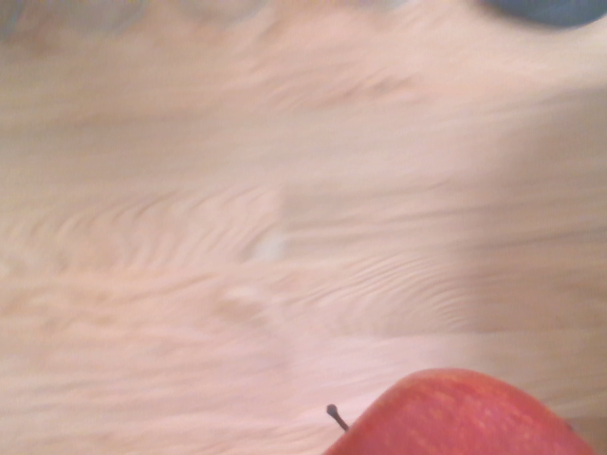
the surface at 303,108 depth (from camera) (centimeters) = 35.1
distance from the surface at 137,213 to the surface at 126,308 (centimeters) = 5.7
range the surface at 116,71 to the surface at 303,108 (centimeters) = 12.0
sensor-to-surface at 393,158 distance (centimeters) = 34.5
